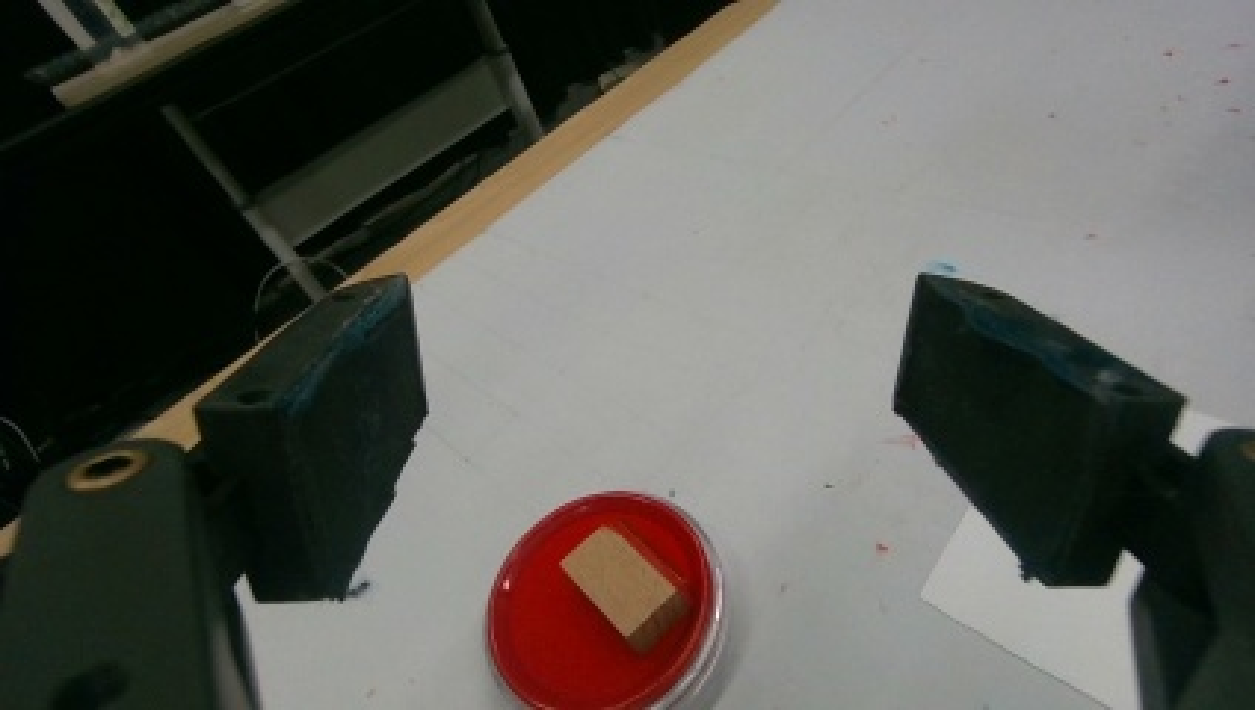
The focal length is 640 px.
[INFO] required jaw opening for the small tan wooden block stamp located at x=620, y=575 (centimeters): 2.2
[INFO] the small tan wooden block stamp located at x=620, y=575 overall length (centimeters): 3.5
